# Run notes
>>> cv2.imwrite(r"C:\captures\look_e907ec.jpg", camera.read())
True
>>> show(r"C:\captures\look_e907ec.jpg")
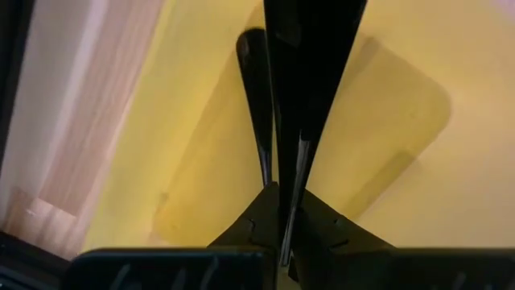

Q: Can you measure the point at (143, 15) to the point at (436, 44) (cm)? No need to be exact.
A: 13
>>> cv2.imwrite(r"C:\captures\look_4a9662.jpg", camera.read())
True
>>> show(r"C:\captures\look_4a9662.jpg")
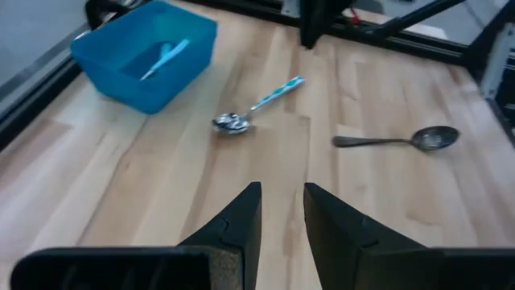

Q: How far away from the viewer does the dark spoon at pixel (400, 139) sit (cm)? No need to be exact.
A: 41
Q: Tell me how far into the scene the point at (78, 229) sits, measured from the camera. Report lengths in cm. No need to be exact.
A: 26
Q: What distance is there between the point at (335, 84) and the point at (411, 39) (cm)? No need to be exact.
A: 29
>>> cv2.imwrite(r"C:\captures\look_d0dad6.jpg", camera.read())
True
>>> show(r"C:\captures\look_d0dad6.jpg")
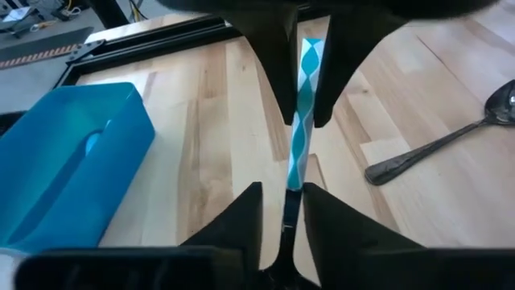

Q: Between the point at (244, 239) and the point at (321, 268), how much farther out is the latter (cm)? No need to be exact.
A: 2
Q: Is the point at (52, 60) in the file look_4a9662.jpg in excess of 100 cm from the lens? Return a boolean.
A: True
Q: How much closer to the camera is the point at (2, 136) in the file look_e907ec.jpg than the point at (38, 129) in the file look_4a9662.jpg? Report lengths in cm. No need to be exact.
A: 18
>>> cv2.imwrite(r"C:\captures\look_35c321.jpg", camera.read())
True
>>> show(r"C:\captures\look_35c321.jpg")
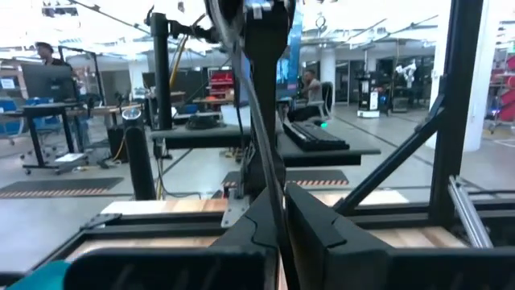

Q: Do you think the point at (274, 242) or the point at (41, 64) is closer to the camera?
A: point at (274, 242)
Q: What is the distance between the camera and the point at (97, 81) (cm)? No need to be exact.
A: 448
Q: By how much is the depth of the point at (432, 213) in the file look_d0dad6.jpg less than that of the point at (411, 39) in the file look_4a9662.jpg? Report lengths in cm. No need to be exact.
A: 40
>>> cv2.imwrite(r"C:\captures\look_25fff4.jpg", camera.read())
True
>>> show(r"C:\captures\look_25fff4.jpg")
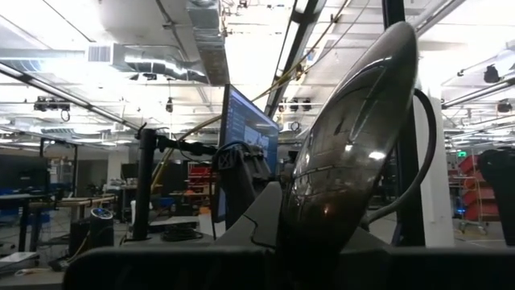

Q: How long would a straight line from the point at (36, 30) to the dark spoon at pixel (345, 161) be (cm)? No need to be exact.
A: 439
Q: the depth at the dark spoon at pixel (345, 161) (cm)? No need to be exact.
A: 7
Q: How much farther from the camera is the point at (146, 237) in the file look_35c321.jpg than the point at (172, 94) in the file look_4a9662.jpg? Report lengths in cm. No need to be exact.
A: 14
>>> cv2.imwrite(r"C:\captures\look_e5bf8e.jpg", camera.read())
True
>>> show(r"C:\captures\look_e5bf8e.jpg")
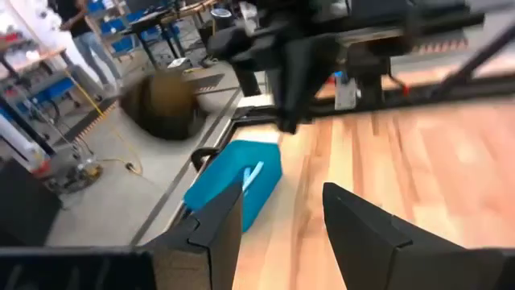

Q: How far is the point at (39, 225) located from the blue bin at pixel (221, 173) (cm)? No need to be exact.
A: 222
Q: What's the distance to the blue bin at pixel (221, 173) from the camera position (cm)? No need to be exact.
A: 56
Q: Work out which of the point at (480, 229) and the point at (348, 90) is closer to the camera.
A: point at (480, 229)
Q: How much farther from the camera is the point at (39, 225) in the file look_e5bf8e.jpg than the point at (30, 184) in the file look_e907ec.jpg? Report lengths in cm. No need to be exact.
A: 182
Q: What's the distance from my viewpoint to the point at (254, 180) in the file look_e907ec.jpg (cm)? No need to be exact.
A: 15
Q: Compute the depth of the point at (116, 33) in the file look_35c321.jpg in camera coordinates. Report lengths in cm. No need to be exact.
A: 456
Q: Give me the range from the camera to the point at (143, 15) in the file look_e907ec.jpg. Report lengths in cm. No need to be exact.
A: 12
